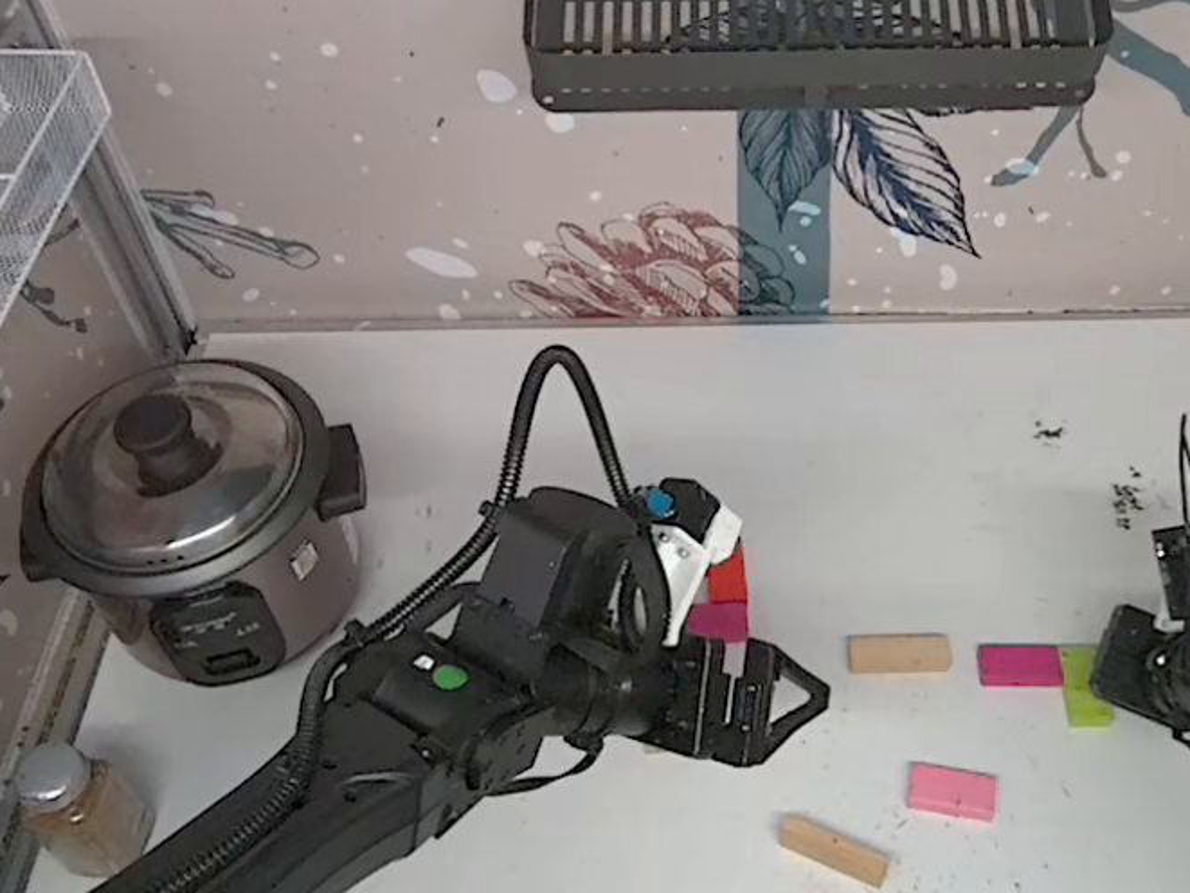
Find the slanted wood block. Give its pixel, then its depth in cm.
(807, 839), 90.6 cm
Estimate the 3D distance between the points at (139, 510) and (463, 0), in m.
0.45
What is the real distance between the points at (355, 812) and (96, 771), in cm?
42.2
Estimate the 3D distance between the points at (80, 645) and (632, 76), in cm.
65.0
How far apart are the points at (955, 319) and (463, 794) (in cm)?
81.4
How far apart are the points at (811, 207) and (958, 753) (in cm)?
51.0
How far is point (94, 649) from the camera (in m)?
1.04
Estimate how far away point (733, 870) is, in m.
0.91
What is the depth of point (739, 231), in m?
1.21
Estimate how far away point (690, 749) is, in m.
0.70
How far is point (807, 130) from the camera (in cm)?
113.6
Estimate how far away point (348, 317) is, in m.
1.27
